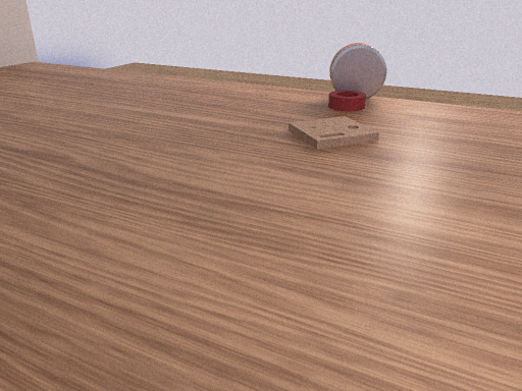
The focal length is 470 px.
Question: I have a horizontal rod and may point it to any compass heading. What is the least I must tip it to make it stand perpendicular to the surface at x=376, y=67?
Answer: ~0 deg

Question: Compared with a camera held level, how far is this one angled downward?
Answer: ~25 deg

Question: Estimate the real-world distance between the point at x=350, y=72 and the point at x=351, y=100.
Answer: ~2.6 inches

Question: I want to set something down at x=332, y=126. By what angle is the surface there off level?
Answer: ~0 deg

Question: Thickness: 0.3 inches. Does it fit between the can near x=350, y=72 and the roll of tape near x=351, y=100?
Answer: no

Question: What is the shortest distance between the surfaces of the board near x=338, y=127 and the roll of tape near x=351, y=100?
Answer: ~2.6 inches

